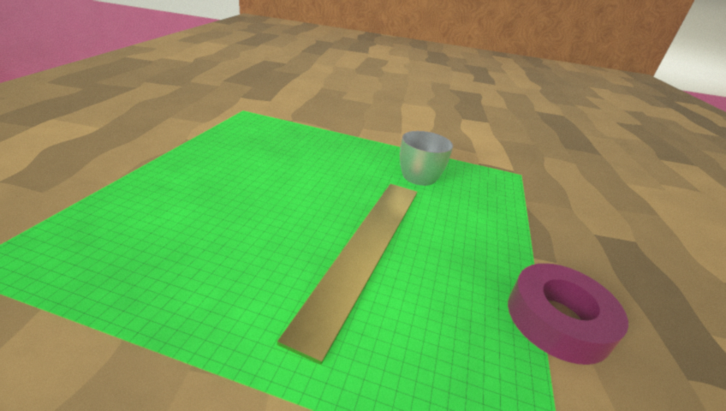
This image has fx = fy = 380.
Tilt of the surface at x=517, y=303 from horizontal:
90 degrees
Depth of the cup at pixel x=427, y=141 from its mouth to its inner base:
36 mm
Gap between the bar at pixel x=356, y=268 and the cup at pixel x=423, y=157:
15 mm
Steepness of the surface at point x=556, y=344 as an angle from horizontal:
90 degrees
